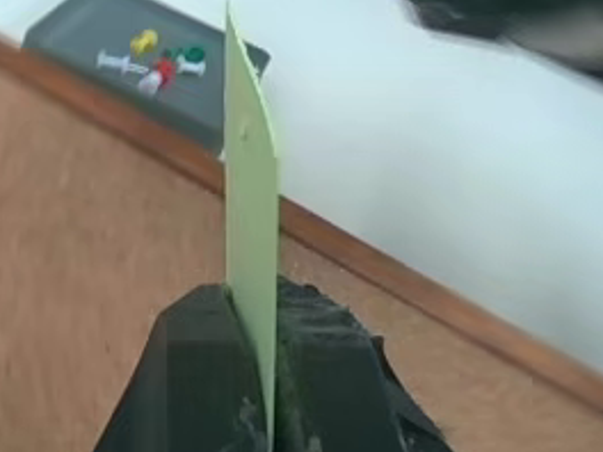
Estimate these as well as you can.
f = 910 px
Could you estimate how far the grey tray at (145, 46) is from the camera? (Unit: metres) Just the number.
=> 0.382
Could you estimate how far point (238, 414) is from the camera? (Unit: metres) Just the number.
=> 0.068
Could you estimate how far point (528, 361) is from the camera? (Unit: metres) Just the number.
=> 0.309
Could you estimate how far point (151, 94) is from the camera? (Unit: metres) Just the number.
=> 0.352
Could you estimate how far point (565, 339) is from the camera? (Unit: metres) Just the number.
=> 0.352
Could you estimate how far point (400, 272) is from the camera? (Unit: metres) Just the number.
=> 0.314
